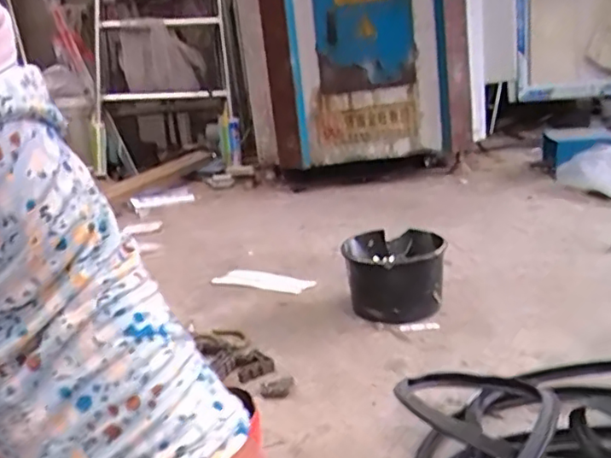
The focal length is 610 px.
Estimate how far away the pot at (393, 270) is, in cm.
106.9
